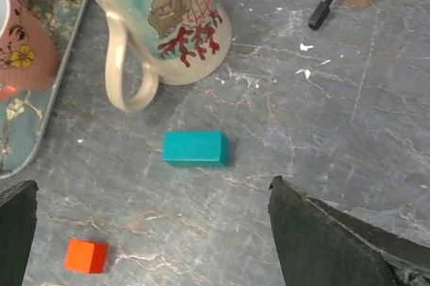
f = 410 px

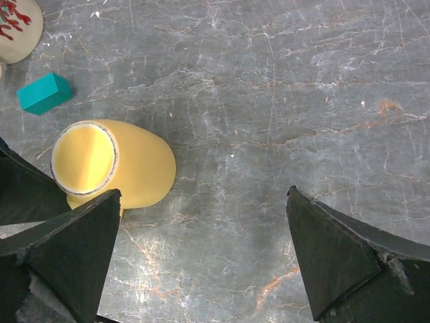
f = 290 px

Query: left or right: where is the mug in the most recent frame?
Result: Left
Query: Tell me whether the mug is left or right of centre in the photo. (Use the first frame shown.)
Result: Left
